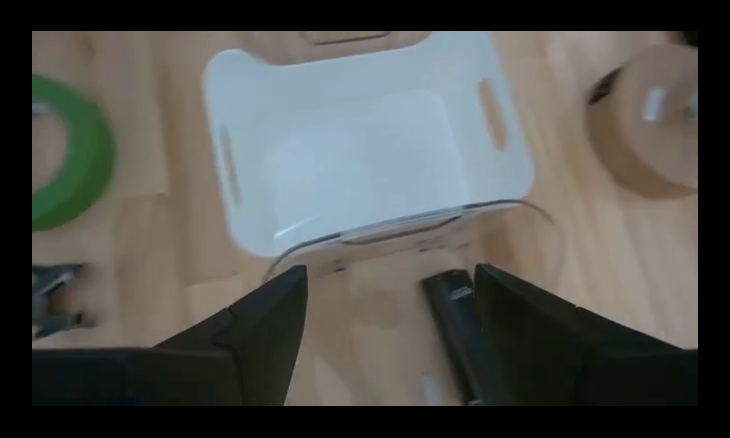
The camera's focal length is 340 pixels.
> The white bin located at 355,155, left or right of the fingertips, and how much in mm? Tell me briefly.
17 mm left, more or less.
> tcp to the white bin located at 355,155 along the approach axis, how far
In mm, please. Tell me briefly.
About 195 mm along the axis.
